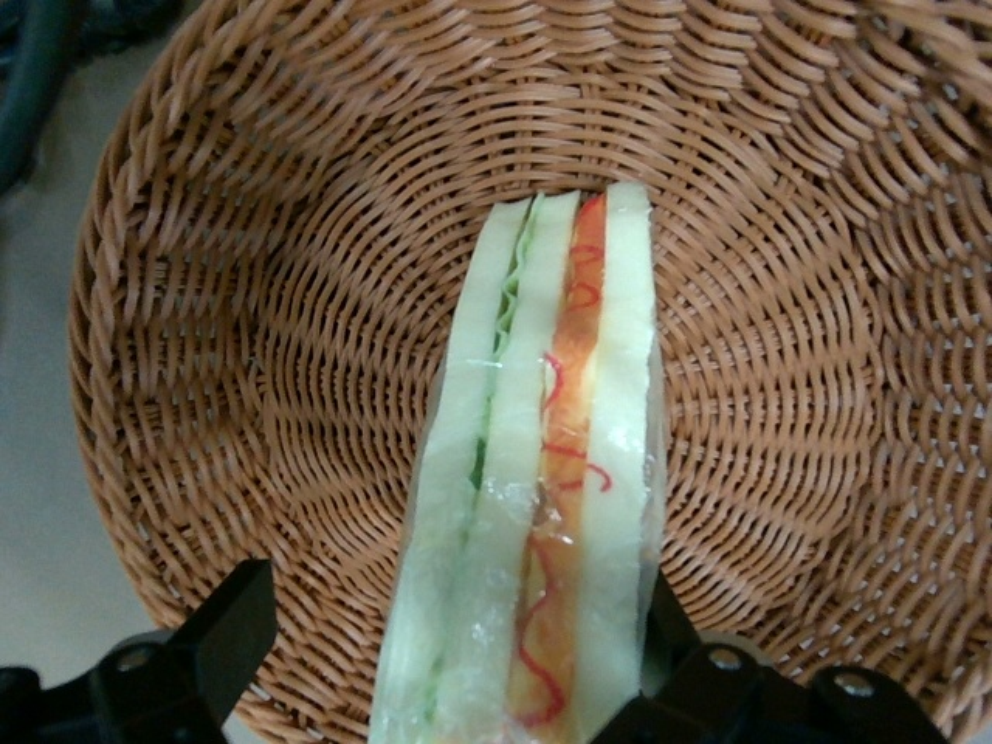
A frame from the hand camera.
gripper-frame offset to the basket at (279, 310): 67 millimeters left / 68 millimeters up / 64 millimeters forward
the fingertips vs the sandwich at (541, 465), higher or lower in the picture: lower
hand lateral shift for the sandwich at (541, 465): 21 millimeters right
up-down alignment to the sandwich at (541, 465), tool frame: 38 millimeters up
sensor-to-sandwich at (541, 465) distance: 134 millimeters
